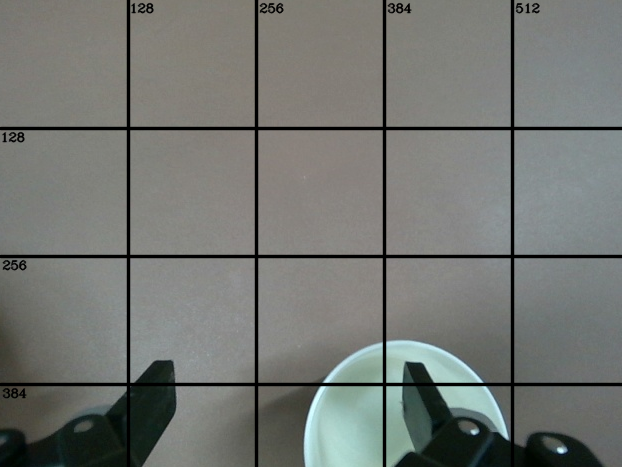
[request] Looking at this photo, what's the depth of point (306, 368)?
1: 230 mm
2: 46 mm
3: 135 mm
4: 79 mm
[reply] 1: 230 mm
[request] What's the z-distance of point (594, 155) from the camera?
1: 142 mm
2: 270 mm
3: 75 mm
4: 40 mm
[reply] 2: 270 mm
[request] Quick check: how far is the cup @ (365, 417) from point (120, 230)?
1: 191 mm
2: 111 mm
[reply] 1: 191 mm
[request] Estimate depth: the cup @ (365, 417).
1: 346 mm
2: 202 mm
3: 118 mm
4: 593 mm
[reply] 2: 202 mm
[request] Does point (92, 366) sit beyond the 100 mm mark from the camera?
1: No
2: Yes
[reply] 2: Yes
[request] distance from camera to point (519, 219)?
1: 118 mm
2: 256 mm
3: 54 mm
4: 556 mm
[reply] 2: 256 mm
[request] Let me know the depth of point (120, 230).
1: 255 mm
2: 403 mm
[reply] 1: 255 mm
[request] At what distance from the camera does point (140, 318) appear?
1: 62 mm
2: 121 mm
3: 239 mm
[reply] 3: 239 mm
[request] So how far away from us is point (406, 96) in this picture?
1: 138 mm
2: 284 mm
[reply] 2: 284 mm
